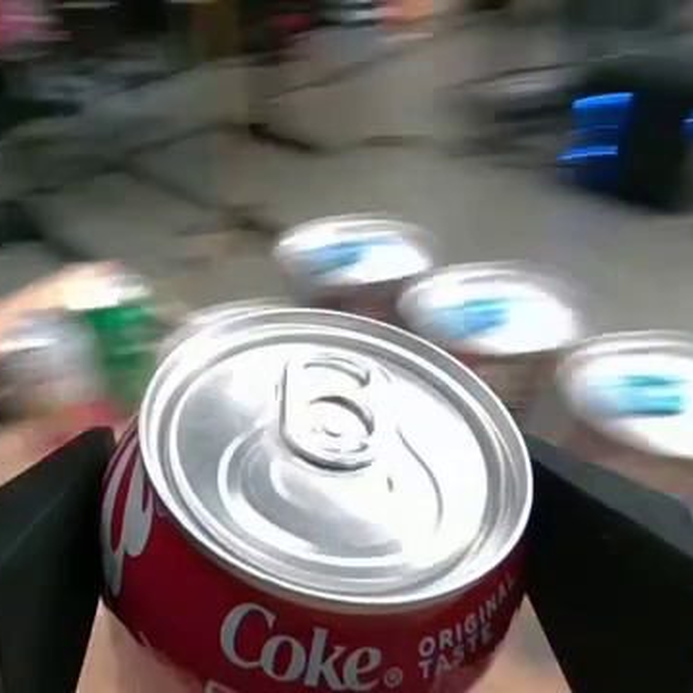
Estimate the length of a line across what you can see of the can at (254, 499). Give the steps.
Actual size ≈ 5.8 cm
Endpoints: (102, 499), (532, 499)
Size in pixels = 532 - 102 = 430 px
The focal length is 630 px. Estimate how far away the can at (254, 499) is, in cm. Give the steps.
Distance from the camera = focal length · actual size / size in pixels = 630 · 5.8 / 430 = 8.5 cm
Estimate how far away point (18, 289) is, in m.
2.322
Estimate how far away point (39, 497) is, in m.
0.077
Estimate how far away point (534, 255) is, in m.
2.321
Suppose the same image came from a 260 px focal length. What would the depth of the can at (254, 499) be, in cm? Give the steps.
Distance from the camera = focal length · actual size / size in pixels = 260 · 5.8 / 430 = 3.5 cm
